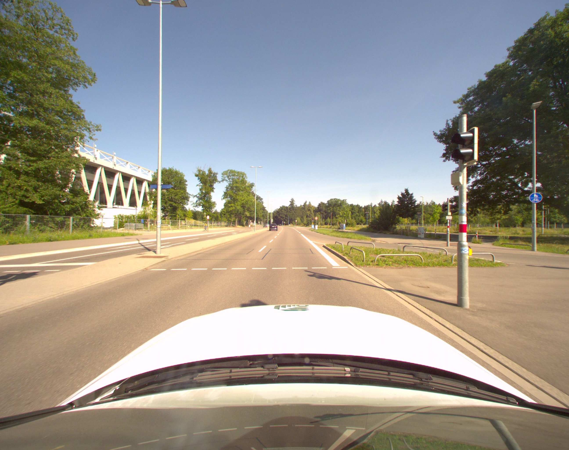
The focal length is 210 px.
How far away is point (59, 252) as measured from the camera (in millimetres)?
12656

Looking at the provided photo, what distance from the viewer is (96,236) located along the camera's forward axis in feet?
69.4

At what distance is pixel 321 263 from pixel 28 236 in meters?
22.7

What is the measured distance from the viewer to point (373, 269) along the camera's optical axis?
7096mm

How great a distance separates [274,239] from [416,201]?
21634 millimetres

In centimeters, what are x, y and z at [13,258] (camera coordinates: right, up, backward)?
(-1366, -168, -1056)

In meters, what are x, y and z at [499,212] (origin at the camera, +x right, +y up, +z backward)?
(28.66, 1.48, -28.87)

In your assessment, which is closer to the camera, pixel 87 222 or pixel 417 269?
pixel 417 269

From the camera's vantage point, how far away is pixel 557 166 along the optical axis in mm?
14452

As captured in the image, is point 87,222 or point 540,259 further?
point 87,222

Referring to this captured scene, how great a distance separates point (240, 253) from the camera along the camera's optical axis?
11174 millimetres

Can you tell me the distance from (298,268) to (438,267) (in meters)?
4.89

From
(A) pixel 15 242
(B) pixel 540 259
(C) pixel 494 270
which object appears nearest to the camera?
(C) pixel 494 270

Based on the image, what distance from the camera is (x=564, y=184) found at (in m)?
17.0

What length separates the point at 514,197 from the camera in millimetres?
24741

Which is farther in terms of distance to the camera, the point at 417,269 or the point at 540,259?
the point at 540,259

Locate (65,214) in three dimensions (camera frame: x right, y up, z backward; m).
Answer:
(-24.63, 0.98, -23.57)

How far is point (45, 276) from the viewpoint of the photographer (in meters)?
6.31

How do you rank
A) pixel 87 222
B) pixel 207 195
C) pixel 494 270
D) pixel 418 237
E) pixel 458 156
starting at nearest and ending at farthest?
pixel 458 156, pixel 494 270, pixel 418 237, pixel 87 222, pixel 207 195

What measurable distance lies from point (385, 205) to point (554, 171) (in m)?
19.0

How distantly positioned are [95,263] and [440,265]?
1298cm

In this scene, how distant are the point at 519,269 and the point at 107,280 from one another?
503 inches

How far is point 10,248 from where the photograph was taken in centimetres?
1271
